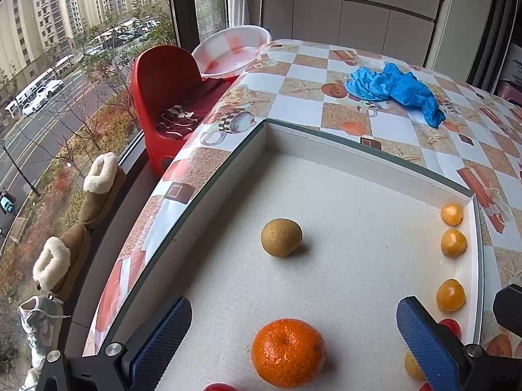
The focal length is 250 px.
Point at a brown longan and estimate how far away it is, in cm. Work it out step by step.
Location: (281, 238)
Endpoints: (266, 251), (296, 222)
Size in pixels = √((296 - 266)² + (251 - 222)²) = 42 px
True size ≈ 2.8 cm
Depth = focal length · true size / size in pixels = 250 · 2.8 / 42 = 16.7 cm
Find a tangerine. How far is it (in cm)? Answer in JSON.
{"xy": [288, 352], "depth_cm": 10.7}
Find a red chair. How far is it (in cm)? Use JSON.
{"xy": [169, 88], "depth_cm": 67.4}
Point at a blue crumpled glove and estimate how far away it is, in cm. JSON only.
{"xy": [396, 88], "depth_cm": 30.7}
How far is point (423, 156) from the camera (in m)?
0.253
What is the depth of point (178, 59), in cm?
66.1
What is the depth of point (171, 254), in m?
0.148
